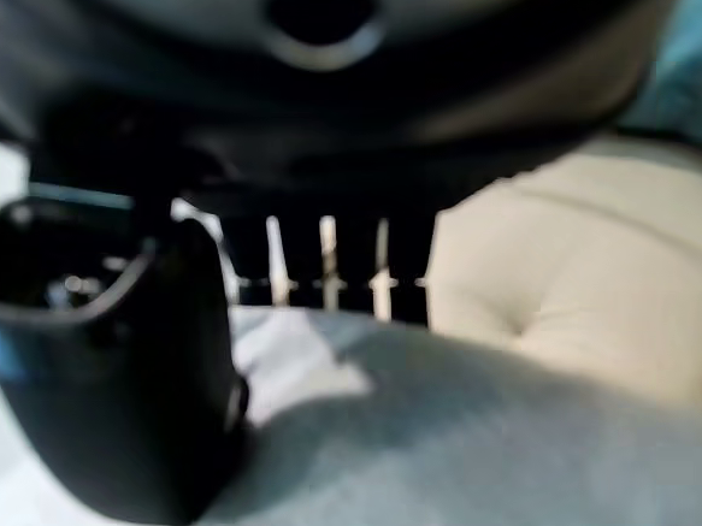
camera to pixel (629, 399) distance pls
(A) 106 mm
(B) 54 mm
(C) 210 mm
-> (A)
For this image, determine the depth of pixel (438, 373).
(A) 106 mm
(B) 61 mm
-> (A)
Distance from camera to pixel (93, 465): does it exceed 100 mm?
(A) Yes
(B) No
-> (B)
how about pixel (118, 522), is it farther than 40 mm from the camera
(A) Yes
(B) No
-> (A)
